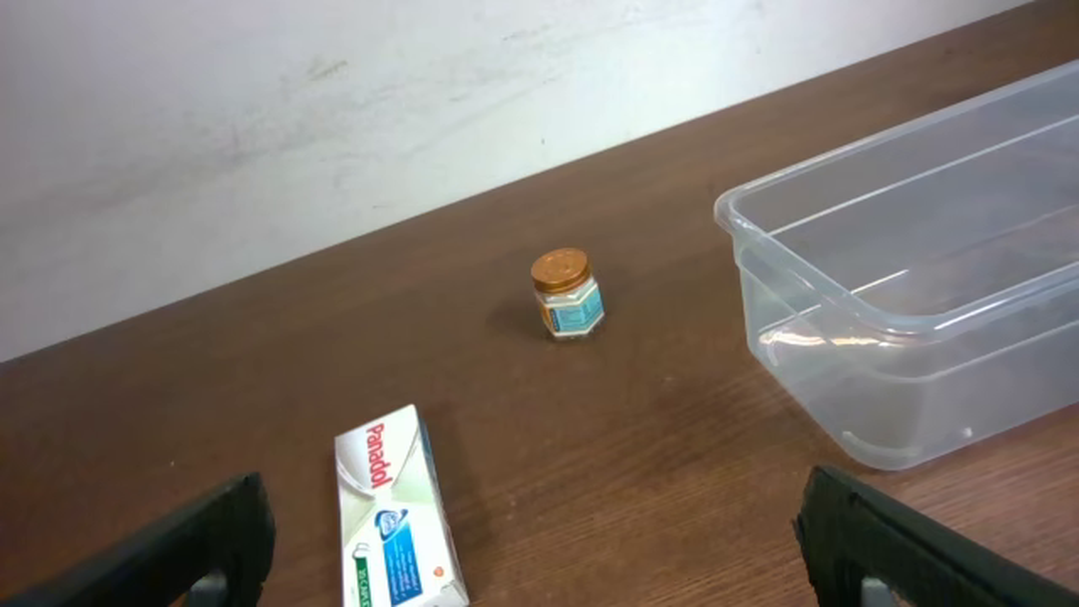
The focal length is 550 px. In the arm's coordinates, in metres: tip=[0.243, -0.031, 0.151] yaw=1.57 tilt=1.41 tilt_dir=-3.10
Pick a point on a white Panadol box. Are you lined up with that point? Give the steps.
White Panadol box: pixel (400, 516)
Spot straight below the gripper: below the picture
Offset right in the picture ~ -0.103 m
Offset up in the picture ~ 0.098 m
Picture right, in the arm's axes = (cos(yaw), sin(yaw)) = (cos(1.57), sin(1.57)) = (0.001, 1.000)
Picture up, in the arm's axes = (-sin(yaw), cos(yaw)) = (-1.000, 0.001)
Move = offset right * picture right + offset up * picture up = -0.103 * (0.001, 1.000) + 0.098 * (-1.000, 0.001) = (-0.098, -0.103) m
New position = tip + move = (0.243, -0.031) + (-0.098, -0.103) = (0.145, -0.134) m
Length of the move = sqrt((-0.098)**2 + (-0.103)**2) = 0.142 m
Lined up (within 0.02 m)? 0.142 >= 0.02, so no
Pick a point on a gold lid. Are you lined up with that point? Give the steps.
Gold lid: pixel (560, 267)
Spot straight below the gripper: below the picture
Offset right in the picture ~ -0.014 m
Offset up in the picture ~ 0.259 m
Picture right, in the arm's axes = (cos(yaw), sin(yaw)) = (cos(1.57), sin(1.57)) = (0.001, 1.000)
Picture up, in the arm's axes = (-sin(yaw), cos(yaw)) = (-1.000, 0.001)
Move = offset right * picture right + offset up * picture up = -0.014 * (0.001, 1.000) + 0.259 * (-1.000, 0.001) = (-0.259, -0.014) m
New position = tip + move = (0.243, -0.031) + (-0.259, -0.014) = (-0.016, -0.045) m
Length of the move = sqrt((-0.259)**2 + (-0.014)**2) = 0.259 m
Lined up (within 0.02 m)? 0.259 >= 0.02, so no
